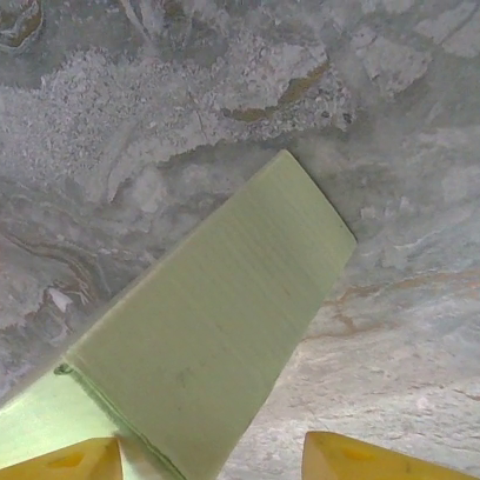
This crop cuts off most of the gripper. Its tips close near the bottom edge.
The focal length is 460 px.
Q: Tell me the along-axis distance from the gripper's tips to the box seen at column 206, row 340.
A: Approximately 0.019 m.
